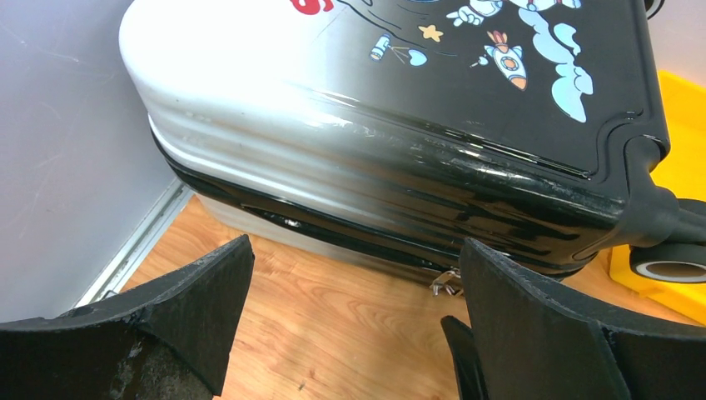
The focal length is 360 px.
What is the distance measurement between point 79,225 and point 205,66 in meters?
0.255

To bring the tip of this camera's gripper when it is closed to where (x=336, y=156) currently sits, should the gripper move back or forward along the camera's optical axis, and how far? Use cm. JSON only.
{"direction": "forward", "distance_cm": 6.6}

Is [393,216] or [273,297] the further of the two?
[273,297]

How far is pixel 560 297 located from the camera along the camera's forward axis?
87 mm

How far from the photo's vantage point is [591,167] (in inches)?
8.80

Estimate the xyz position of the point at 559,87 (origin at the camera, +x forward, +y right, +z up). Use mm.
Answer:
(252, 141, 82)

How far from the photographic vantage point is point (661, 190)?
9.07 inches

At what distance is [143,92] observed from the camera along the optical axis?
0.742ft

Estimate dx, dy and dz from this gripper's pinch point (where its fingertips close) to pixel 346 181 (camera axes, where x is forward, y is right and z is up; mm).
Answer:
(88, -7, 32)

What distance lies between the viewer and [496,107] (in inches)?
9.26

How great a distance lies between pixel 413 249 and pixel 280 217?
112 millimetres

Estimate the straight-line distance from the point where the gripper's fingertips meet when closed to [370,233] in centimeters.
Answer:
13.5

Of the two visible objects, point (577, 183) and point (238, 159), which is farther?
point (238, 159)

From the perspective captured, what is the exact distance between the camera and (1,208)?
0.279 m

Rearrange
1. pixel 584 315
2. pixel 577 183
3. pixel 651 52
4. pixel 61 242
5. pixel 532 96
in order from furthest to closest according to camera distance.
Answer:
pixel 61 242
pixel 651 52
pixel 532 96
pixel 577 183
pixel 584 315

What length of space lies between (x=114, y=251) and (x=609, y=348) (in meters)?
0.484

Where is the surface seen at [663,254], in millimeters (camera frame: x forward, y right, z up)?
(248, 212, -35)

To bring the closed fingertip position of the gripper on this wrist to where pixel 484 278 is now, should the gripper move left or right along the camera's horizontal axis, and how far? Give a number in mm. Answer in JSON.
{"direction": "right", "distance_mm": 44}

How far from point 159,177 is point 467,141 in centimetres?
37.7

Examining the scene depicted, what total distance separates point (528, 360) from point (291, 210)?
0.694ft

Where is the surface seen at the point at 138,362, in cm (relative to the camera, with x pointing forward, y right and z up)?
(7.1, -4.4, -3.2)

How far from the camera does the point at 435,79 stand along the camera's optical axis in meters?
0.238

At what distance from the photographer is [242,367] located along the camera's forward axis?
1.167 feet

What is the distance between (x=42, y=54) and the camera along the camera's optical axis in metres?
0.258

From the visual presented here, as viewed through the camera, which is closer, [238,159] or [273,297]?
[238,159]

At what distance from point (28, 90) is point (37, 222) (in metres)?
0.119

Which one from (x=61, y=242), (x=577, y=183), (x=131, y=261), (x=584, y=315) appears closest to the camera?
(x=584, y=315)
